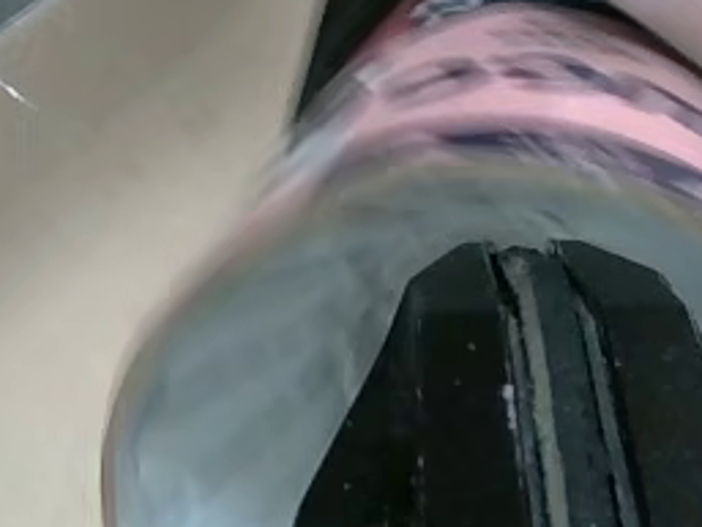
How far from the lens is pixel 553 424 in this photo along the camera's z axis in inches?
2.62

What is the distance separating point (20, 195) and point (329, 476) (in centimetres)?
14.9

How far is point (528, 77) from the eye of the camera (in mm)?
99

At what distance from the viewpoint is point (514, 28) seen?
0.369 ft

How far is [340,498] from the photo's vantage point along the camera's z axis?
0.066m

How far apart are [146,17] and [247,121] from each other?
0.028 metres

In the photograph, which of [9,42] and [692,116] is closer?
[692,116]

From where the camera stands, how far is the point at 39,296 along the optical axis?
0.201m

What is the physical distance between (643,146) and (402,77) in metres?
0.026

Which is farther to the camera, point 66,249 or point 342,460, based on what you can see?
point 66,249

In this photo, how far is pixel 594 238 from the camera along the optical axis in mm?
89

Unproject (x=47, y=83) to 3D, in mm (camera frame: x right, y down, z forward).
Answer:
(-57, -34, 205)

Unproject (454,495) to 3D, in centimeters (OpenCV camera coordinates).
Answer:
(0.6, 1.3, 6.2)

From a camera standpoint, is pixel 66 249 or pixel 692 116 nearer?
pixel 692 116

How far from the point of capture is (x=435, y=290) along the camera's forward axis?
8.0cm

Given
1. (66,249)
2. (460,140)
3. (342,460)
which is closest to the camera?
(342,460)

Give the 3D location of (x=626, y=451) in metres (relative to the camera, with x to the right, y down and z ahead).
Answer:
(0.017, 0.011, 0.065)

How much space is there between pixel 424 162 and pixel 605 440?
31mm

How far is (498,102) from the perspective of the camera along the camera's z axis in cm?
9.5

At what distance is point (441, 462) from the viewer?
6.4 cm

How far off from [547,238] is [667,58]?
0.116 feet

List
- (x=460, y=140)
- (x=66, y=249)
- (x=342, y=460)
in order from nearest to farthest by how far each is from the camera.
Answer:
(x=342, y=460) < (x=460, y=140) < (x=66, y=249)

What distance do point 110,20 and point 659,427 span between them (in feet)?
0.555
